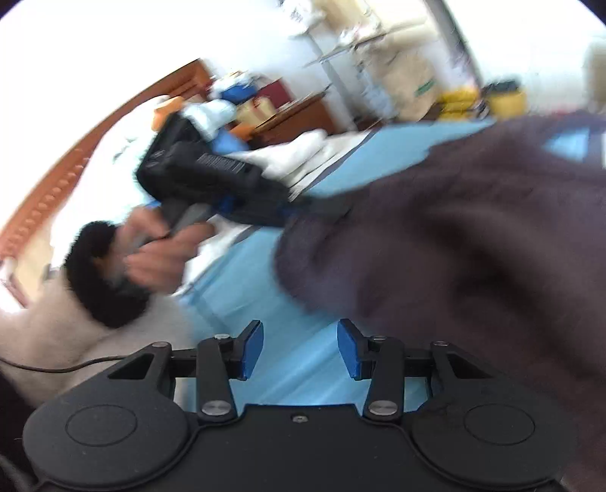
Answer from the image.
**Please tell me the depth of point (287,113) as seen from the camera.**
Roughly 47.8 inches

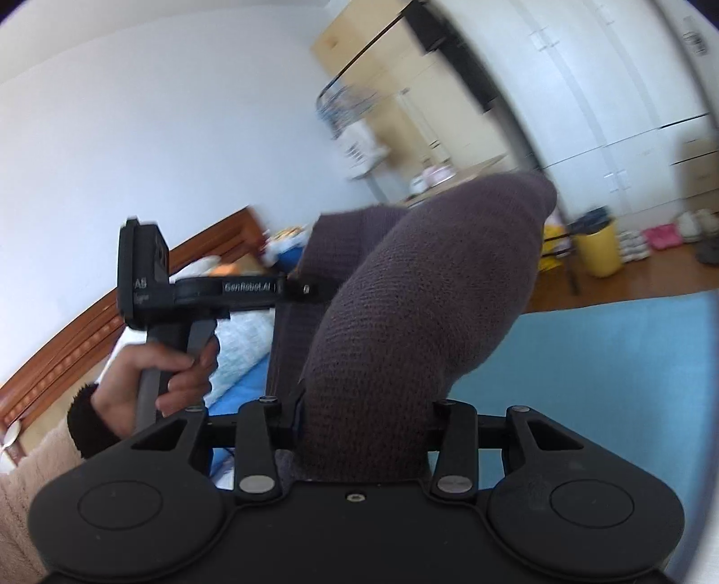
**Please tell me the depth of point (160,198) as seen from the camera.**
Roughly 51.8 inches

